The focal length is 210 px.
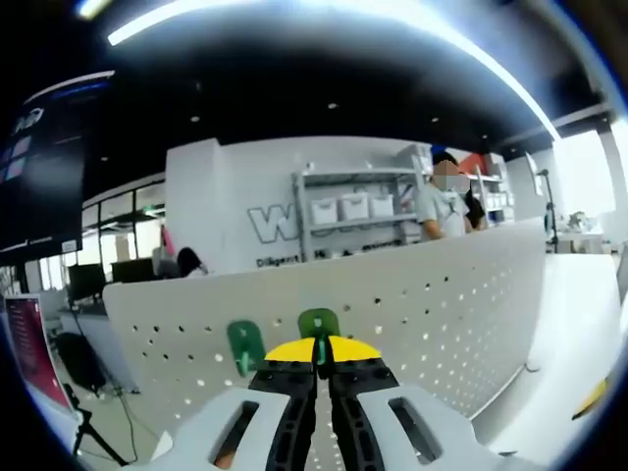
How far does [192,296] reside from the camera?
0.413ft

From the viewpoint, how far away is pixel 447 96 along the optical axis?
1881 mm

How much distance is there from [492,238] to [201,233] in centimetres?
262.4

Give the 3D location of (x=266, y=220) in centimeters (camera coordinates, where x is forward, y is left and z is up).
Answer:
(254.4, 64.4, 24.6)

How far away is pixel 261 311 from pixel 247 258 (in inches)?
98.55

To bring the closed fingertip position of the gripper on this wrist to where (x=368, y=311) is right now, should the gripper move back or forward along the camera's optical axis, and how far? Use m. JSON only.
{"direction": "forward", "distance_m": 0.027}

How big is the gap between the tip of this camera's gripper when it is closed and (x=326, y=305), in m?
0.023

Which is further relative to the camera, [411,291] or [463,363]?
[463,363]

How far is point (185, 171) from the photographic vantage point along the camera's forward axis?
2230 millimetres

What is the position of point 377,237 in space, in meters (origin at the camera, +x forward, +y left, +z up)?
(2.638, -0.768, 0.027)

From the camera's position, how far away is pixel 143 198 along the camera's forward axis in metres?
2.620

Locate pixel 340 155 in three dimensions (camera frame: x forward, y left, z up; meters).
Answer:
(2.725, -0.305, 1.172)

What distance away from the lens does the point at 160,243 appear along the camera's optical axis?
1920 millimetres

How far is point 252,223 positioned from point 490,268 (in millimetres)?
2552

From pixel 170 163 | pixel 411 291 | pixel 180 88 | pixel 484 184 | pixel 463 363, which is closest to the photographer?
pixel 411 291

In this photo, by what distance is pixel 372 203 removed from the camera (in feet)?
7.500

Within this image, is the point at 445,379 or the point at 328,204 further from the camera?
the point at 328,204

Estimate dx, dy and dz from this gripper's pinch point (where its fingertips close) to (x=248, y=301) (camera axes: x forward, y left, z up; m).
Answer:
(0.010, 0.045, 0.008)

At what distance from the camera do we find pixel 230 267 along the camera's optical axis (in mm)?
2360

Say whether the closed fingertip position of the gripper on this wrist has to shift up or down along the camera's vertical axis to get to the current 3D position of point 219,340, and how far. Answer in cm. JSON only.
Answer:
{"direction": "down", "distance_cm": 2.4}

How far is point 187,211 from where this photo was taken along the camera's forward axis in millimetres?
2222

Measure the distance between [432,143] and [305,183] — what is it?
2494 millimetres

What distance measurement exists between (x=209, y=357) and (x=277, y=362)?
0.091 metres

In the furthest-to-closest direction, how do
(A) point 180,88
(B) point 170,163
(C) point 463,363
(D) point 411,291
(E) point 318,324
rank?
(B) point 170,163 > (A) point 180,88 > (C) point 463,363 > (D) point 411,291 > (E) point 318,324

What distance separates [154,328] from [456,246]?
0.280m

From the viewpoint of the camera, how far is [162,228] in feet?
6.349

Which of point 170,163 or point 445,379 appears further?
point 170,163
